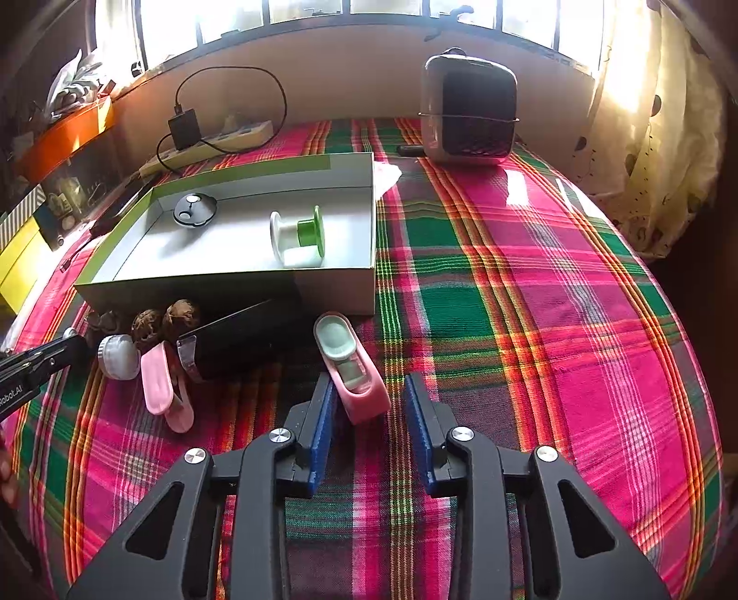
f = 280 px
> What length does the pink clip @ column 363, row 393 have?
50 mm
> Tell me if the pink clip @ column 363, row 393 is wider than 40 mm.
no
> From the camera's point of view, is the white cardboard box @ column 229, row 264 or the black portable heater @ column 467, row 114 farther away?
the black portable heater
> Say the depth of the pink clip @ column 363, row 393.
108 mm
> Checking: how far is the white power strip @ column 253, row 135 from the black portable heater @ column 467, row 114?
308 mm
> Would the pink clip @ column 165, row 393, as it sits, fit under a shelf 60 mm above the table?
yes
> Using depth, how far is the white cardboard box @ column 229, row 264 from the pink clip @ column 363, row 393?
140 mm
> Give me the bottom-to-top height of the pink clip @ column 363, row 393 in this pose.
22 mm
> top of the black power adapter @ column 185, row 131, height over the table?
86 mm
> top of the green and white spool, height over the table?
34 mm
